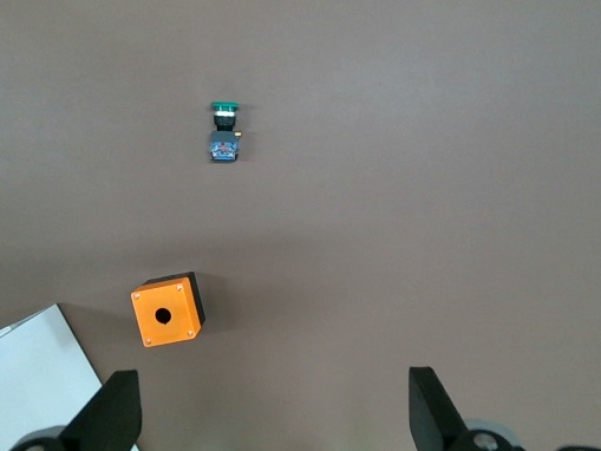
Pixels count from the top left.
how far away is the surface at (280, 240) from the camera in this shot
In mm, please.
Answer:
around 657 mm
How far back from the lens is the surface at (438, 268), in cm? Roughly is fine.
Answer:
around 66 cm
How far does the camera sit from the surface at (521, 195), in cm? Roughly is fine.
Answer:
around 64 cm
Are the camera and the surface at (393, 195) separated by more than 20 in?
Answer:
yes
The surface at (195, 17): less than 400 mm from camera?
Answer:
no
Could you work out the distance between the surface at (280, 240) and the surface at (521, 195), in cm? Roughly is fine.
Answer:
around 35 cm
